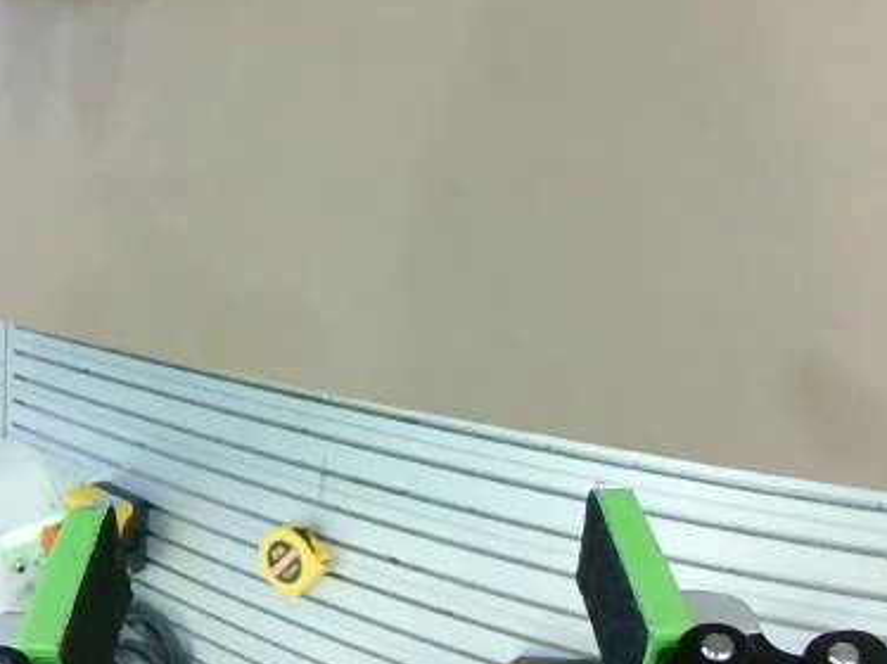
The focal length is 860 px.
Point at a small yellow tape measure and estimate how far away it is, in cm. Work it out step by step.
Position in the image: (295, 560)
Endpoints: (268, 535), (315, 582)
Size in pixels = √((315 − 268)² + (582 − 535)²) = 66 px
Real size ≈ 5.8 cm
Depth = focal length × real size ÷ size in pixels = 860 × 5.8 ÷ 66 = 75.6 cm
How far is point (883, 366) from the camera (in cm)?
35.1
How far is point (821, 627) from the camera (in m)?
0.474
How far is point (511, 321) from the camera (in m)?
0.469
